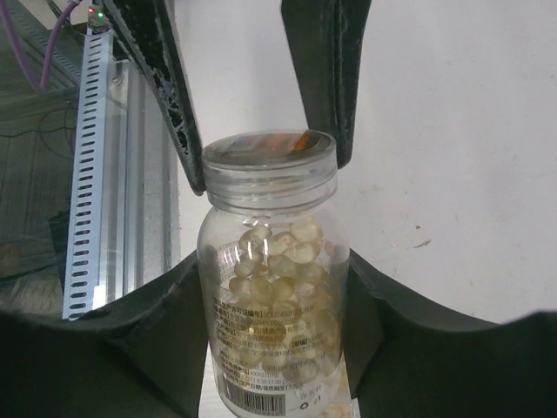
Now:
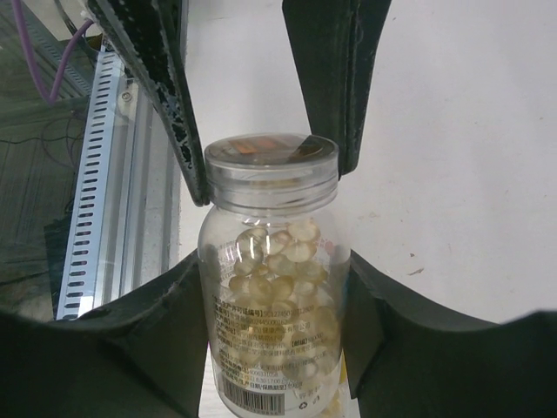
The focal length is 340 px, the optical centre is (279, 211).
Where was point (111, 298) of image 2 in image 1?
[115, 287]
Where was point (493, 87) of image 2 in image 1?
[499, 46]
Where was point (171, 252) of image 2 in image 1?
[172, 237]
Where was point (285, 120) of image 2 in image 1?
[281, 95]
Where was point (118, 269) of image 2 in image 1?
[121, 257]
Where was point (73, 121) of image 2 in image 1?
[70, 111]
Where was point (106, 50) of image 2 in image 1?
[93, 33]
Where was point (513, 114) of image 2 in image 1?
[521, 74]
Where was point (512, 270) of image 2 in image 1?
[522, 237]
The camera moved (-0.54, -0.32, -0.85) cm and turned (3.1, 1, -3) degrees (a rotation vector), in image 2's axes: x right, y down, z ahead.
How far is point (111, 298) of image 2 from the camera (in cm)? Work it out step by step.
Same point in image 1: (115, 287)
Lens distortion: small
Without the rotation = (115, 287) rotated by (-3.1, -1, 3) degrees = (101, 298)
Parallax in x = 101 - 111 = -10 px
Pixels from centre = 101 - 279 = -178 px
Depth = (focal length × move right - pixels from centre × move ahead) / parallax = (340 × (-0.54) - (-178) × (-0.85)) / (-10) = (-183.6 - 151.3) / (-10) = -334.9 / (-10) = 33.5 cm
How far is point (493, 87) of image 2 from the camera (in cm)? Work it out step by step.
Same point in image 1: (499, 46)
Lens distortion: small
Without the rotation = (499, 46) rotated by (-3.1, -1, 3) degrees = (493, 81)
Parallax in y = 81 - 87 = -6 px, too small to triangulate
Estimated depth ≈ 37.8 cm
